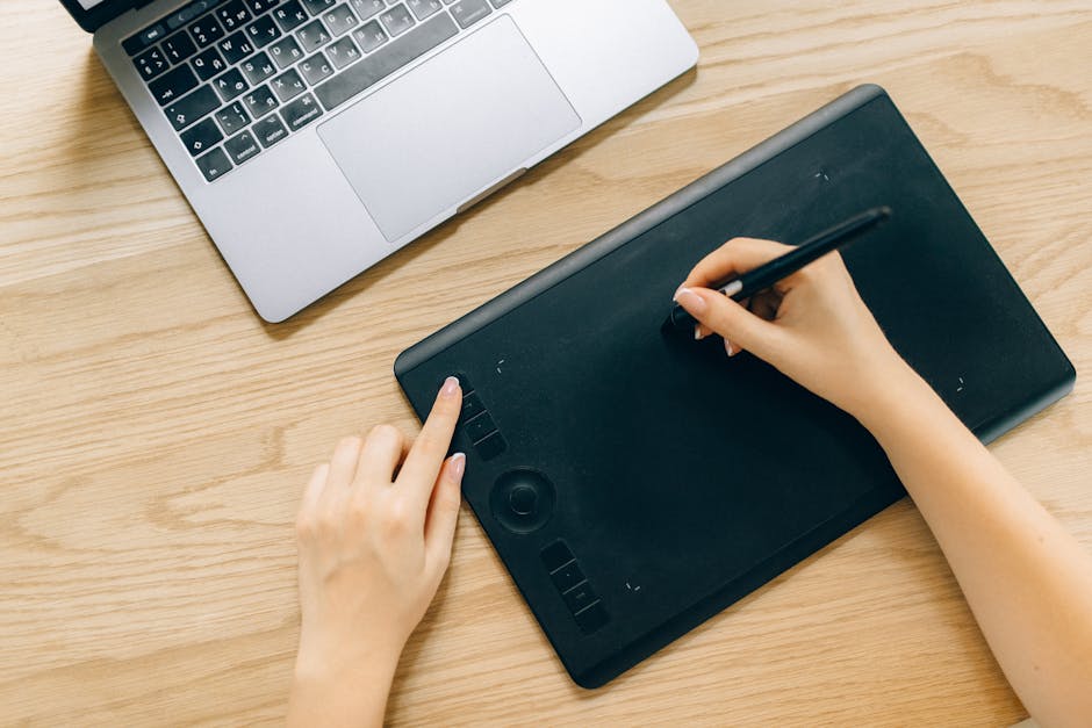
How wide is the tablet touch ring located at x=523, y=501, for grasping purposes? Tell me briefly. My estimate is 4.0 centimeters.
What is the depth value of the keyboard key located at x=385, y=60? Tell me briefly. Its depth is about 69.6 centimeters.
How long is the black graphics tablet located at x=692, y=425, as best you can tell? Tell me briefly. I make the black graphics tablet located at x=692, y=425 about 34.8 centimeters.
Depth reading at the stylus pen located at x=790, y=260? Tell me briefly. 62.6 centimeters, roughly.
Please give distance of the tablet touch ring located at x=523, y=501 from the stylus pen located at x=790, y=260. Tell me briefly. Best guess: 21.0 centimeters.
